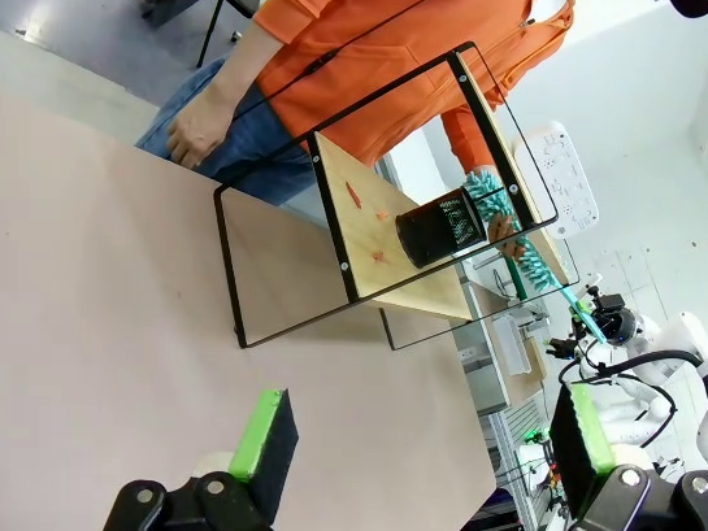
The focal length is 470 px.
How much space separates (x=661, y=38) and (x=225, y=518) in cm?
296.7

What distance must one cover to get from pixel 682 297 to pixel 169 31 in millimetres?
3818

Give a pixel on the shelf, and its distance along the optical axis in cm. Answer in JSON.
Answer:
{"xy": [376, 225], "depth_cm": 55.9}

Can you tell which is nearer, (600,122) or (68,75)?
(68,75)

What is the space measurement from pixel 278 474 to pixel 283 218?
1.968 ft

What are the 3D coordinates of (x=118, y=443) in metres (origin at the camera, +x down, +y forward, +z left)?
(0.146, 0.336, 0.194)

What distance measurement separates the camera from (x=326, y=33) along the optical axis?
0.614m

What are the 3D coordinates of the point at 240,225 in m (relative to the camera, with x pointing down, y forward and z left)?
(-0.053, 0.604, 0.148)

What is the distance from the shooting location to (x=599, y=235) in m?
3.350

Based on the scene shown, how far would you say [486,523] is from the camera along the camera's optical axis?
1.881 m

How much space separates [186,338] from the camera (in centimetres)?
45.2

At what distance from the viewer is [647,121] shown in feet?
9.099

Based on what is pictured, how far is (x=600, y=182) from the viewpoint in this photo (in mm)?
3373

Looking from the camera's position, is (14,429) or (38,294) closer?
(14,429)

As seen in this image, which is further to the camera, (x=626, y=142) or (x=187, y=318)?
(x=626, y=142)

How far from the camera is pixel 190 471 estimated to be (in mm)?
384

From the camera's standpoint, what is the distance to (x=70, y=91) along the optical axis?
1.447 metres

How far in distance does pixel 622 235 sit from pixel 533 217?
3471 mm
